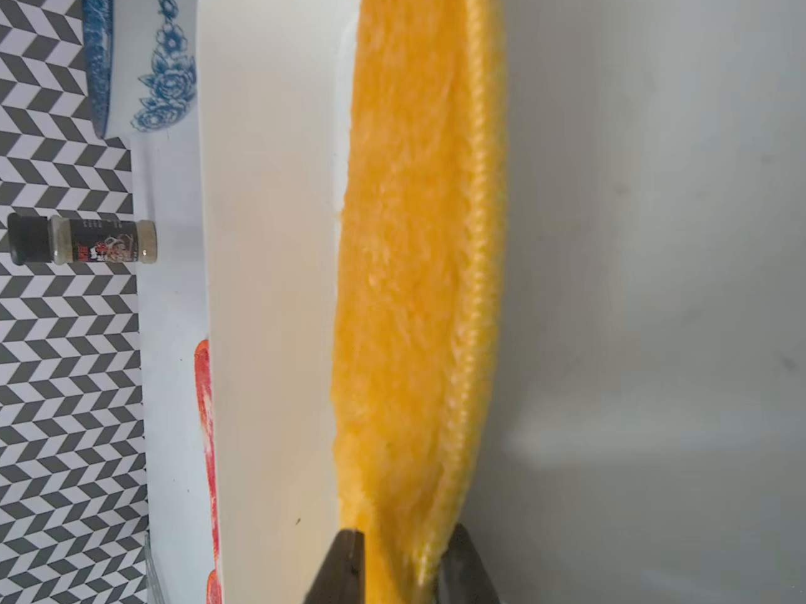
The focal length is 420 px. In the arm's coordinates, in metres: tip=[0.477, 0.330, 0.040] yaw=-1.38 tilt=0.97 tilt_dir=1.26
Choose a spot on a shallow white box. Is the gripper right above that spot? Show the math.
Shallow white box: pixel (274, 237)
Where the gripper would land: (371, 540)
Gap right in the image ≈ -0.042 m
Gap up in the image ≈ 0.066 m
Image right, in the arm's axes = (cos(yaw), sin(yaw)) = (cos(-1.38), sin(-1.38)) = (0.190, -0.982)
Image up, in the arm's axes = (-sin(yaw), cos(yaw)) = (0.982, 0.190)
Move = gap right × image right + gap up × image up = -0.042 × (0.190, -0.982) + 0.066 × (0.982, 0.190) = (0.057, 0.054) m
New position = tip + move = (0.477, 0.330) + (0.057, 0.054) = (0.534, 0.384) m
Distance to move = √(0.057² + 0.054²) = 0.079 m
Lined up (within 0.02 m)? 0.079 ≥ 0.02, so no
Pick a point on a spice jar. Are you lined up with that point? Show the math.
Spice jar: pixel (82, 240)
Where the gripper would land: (371, 540)
Gap right in the image ≈ -0.362 m
Gap up in the image ≈ 0.083 m
Image right, in the arm's axes = (cos(yaw), sin(yaw)) = (cos(-1.38), sin(-1.38)) = (0.190, -0.982)
Image up, in the arm's axes = (-sin(yaw), cos(yaw)) = (0.982, 0.190)
Move = gap right × image right + gap up × image up = -0.362 × (0.190, -0.982) + 0.083 × (0.982, 0.190) = (0.013, 0.371) m
New position = tip + move = (0.477, 0.330) + (0.013, 0.371) = (0.490, 0.701) m
Distance to move = √(0.013² + 0.371²) = 0.371 m
Lined up (within 0.02 m)? 0.371 ≥ 0.02, so no
